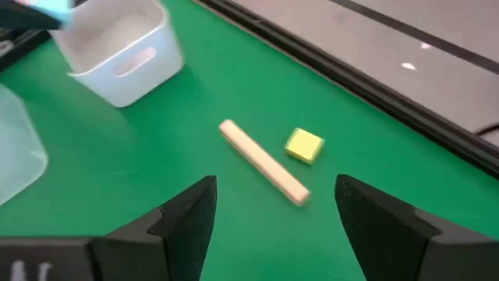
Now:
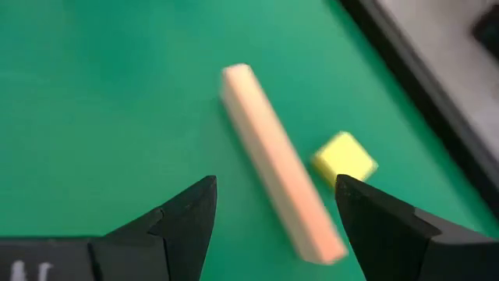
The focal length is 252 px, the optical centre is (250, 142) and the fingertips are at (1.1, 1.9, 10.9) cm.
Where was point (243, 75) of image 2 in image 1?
[227, 125]
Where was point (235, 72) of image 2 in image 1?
[223, 125]
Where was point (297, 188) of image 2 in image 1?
[275, 170]
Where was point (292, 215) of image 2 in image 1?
[277, 183]
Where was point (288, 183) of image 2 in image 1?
[267, 168]
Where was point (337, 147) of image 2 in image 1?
[294, 139]
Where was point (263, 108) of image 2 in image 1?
[241, 137]
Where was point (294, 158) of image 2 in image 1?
[269, 157]
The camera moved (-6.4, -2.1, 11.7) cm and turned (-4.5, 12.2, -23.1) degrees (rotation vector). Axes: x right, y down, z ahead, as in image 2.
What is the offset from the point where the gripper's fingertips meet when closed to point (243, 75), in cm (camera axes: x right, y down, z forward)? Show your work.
Match in image 1: (227, 125)
Lens distortion: small
Corrected for the turn = (227, 125) rotated by (4.5, -12.2, 23.1) degrees = (185, 85)
Shift in x = 185 − 243 = -58 px
Pixels from centre = 185 − 250 = -65 px
Depth = (focal length × move right − pixels from centre × move ahead) ÷ shift = (252 × (-6.4) − (-65) × 11.7) ÷ (-58) = (-1612.8 − (-760.5)) ÷ (-58) = -852.3 ÷ (-58) = 14.7 cm
Right of the camera = (x − centre x) × depth ÷ focal length = (243 − 250) × 14.7 ÷ 252 = -0.4 cm
Down from the camera = (y − centre y) × depth ÷ focal length = (75 − 142) × 14.7 ÷ 252 = -3.9 cm
From the fingertips = (right, down, depth) − fingertips = (-0.4, -3.9, 14.7) − (1.1, 1.9, 10.9) = (-1.5, -5.8, 3.8) cm
Would closing now pinch that exact spot? no
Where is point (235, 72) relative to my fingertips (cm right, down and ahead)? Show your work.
Match in image 1: (223, 125)
Lens distortion: small
Corrected for the turn = (223, 125) rotated by (4.5, -12.2, 23.1) degrees = (181, 83)
Shift in x = 181 − 235 = -54 px
Pixels from centre = 181 − 250 = -69 px
Depth = (focal length × move right − pixels from centre × move ahead) ÷ shift = (252 × (-6.4) − (-69) × 11.7) ÷ (-54) = (-1612.8 − (-807.3)) ÷ (-54) = -805.5 ÷ (-54) = 14.9 cm
Right of the camera = (x − centre x) × depth ÷ focal length = (235 − 250) × 14.9 ÷ 252 = -0.9 cm
Down from the camera = (y − centre y) × depth ÷ focal length = (72 − 142) × 14.9 ÷ 252 = -4.1 cm
From the fingertips = (right, down, depth) − fingertips = (-0.9, -4.1, 14.9) − (1.1, 1.9, 10.9) = (-2.0, -6.0, 4.0) cm
Would closing now pinch that exact spot? no
